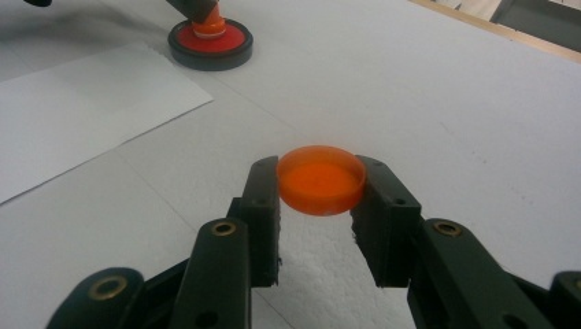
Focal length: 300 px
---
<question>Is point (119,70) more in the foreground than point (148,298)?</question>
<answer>no</answer>
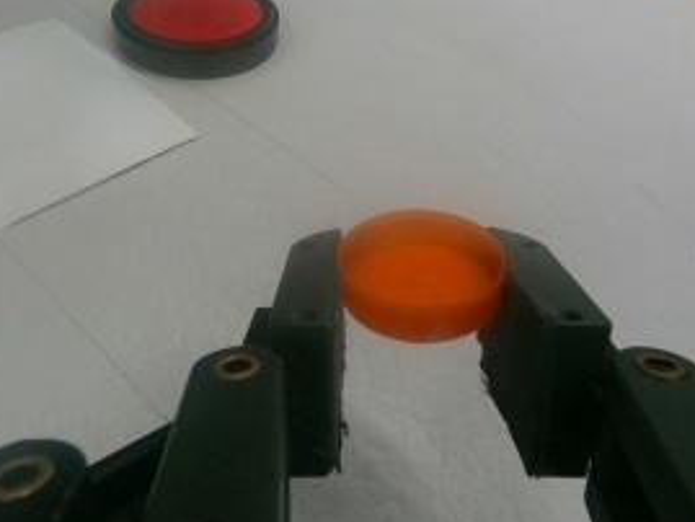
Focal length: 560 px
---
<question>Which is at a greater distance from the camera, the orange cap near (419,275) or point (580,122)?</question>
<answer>Point (580,122), I'd say.</answer>
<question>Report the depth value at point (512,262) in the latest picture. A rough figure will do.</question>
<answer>3 inches from the camera.</answer>
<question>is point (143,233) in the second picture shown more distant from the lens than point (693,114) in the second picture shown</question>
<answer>no</answer>
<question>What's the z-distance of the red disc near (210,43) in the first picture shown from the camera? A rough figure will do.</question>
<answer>Approximately 9 inches.</answer>
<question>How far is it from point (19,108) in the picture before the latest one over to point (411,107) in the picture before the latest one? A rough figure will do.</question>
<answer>About 11 inches.</answer>
